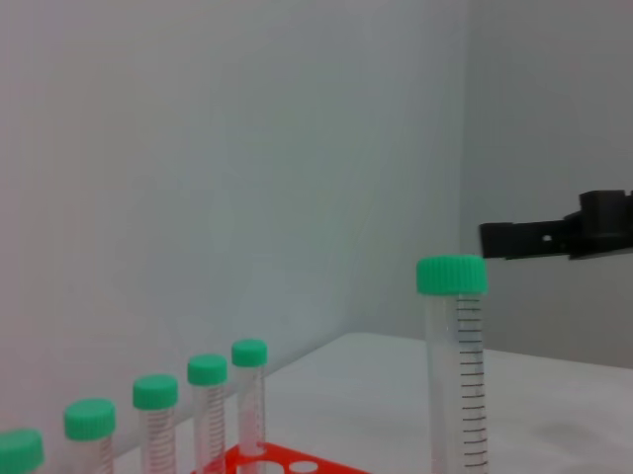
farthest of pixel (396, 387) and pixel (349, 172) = pixel (349, 172)
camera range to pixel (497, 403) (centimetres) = 55
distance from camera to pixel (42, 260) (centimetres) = 42
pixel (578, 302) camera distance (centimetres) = 108
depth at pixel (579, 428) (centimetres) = 50
